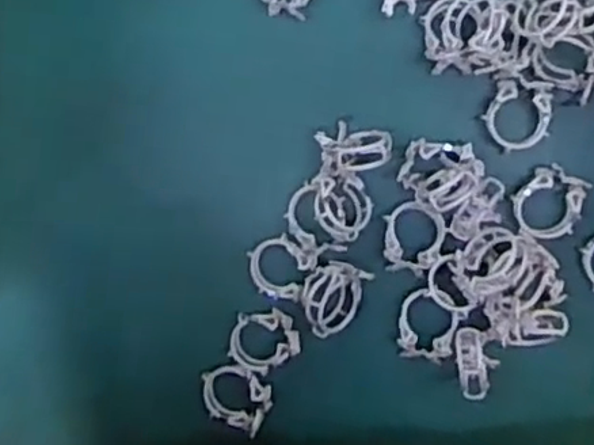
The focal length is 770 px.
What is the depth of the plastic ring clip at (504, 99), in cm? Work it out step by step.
Edge pixels: (510, 78), (510, 151)
True span ≈ 3.1 cm
Span in the image = 151 - 78 = 73 px
Distance from the camera = focal length * true span / span in the image = 770 * 3.1 / 73 = 32.7 cm
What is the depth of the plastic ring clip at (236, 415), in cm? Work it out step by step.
Edge pixels: (201, 375), (269, 411)
True span ≈ 3.4 cm
Span in the image = sqrt((269 - 201)^2 + (411 - 375)^2) = 77 px
Distance from the camera = focal length * true span / span in the image = 770 * 3.4 / 77 = 34.0 cm
